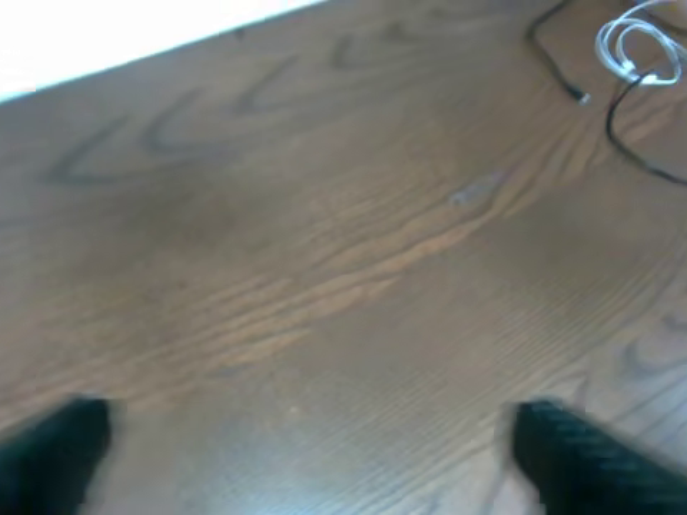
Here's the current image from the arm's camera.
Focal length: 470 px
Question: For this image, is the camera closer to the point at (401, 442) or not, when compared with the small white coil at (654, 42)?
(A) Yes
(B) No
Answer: A

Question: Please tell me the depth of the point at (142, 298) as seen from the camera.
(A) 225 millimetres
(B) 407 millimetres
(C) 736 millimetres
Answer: B

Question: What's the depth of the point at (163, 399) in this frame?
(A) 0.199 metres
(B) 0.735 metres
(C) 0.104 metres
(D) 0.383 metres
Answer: D

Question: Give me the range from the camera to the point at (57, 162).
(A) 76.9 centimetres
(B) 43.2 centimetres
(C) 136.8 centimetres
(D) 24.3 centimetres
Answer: B

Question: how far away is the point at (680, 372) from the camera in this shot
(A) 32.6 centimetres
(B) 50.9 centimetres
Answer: B

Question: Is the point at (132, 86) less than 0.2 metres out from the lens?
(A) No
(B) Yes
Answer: A

